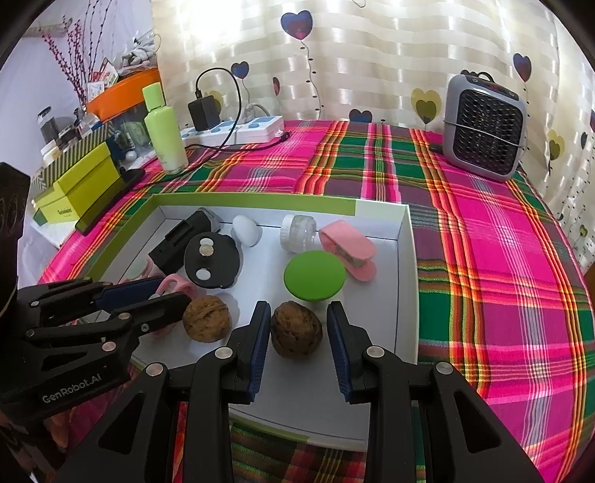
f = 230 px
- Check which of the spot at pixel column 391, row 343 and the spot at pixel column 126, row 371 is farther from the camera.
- the spot at pixel column 391, row 343
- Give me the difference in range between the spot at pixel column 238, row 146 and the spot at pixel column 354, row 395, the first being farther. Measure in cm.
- roughly 29.5 cm
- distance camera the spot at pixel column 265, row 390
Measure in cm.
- roughly 10.8 cm
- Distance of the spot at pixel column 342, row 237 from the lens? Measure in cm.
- roughly 15.0 cm
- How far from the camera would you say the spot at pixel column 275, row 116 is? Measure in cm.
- roughly 37.8 cm
